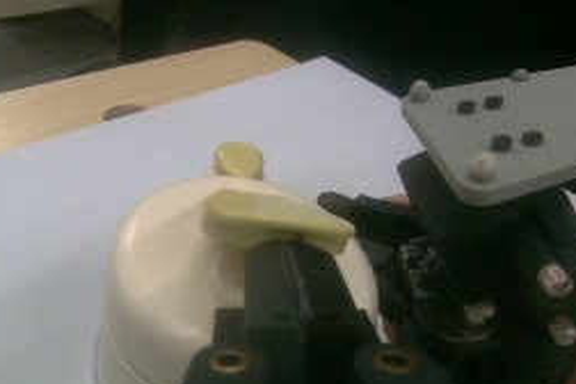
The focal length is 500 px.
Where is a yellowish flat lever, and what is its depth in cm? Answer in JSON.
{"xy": [270, 220], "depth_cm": 9.7}
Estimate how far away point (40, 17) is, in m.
1.997
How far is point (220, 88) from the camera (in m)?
0.449
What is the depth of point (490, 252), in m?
0.121
